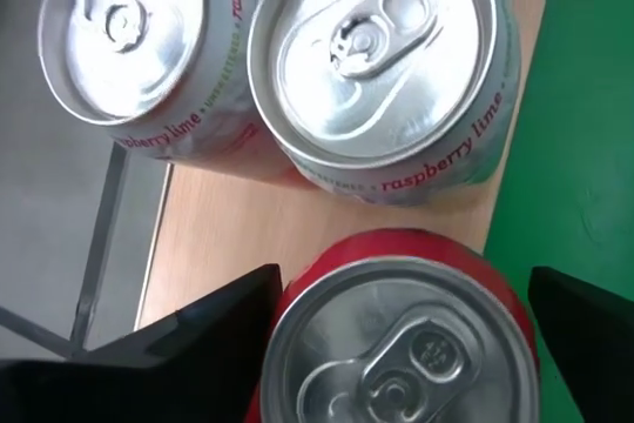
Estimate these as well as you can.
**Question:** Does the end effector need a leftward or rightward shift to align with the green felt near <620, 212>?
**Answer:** Right, no doubt.

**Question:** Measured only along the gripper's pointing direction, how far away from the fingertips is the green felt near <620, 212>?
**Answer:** The green felt near <620, 212> is 99mm ahead.

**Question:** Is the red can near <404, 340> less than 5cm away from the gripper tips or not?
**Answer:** yep

